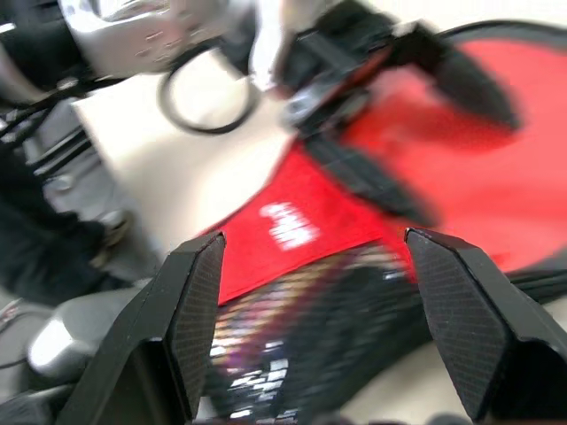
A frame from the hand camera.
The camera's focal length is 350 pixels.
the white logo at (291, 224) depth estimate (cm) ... 20.4
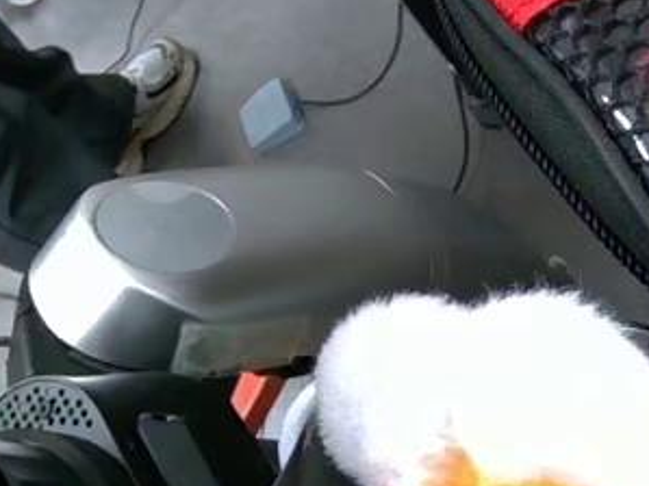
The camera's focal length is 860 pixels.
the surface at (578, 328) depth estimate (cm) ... 6.9
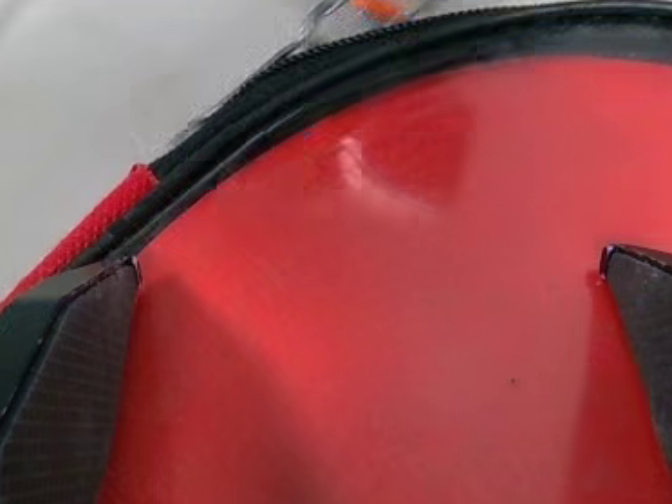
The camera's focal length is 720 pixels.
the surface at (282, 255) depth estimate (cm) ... 10.8
